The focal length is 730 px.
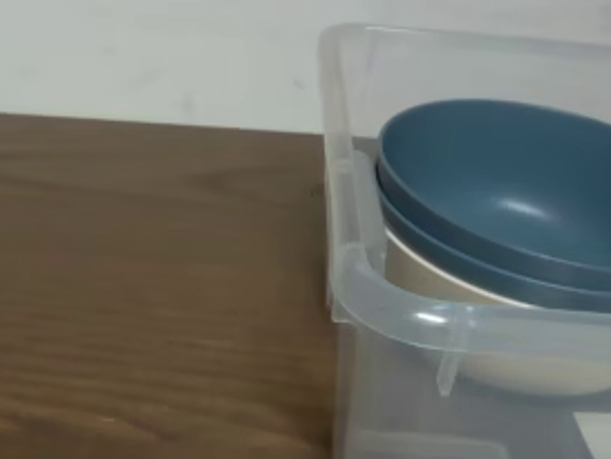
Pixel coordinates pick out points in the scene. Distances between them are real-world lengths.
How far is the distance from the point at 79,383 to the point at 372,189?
0.18 metres

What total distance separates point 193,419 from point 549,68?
0.28m

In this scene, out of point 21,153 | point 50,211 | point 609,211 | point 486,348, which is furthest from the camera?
point 21,153

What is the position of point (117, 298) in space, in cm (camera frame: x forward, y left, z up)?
(39.8, 10.5, -3.9)

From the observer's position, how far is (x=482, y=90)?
427 mm

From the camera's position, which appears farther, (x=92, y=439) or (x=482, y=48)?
(x=482, y=48)

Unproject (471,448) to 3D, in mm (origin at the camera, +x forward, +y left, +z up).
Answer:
(223, -49, -66)

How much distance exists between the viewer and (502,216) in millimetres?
416

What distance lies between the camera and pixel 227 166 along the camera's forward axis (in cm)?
55.3

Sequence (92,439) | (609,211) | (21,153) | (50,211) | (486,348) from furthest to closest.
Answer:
(21,153), (50,211), (609,211), (92,439), (486,348)

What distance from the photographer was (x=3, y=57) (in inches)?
22.68

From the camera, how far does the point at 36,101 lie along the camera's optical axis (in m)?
0.60

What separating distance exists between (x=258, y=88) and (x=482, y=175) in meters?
0.24

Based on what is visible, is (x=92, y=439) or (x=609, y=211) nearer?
(x=92, y=439)

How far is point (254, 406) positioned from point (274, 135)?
31.7cm

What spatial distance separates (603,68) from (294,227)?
8.10 inches

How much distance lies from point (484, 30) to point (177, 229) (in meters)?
0.29

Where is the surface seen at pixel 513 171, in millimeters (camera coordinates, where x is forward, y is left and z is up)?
(418, -115, 32)

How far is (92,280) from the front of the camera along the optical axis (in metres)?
0.41

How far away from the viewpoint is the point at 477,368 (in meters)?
0.20

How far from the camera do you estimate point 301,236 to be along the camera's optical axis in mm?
476

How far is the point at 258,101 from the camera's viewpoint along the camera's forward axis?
60.5cm

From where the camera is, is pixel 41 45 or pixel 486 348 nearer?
pixel 486 348
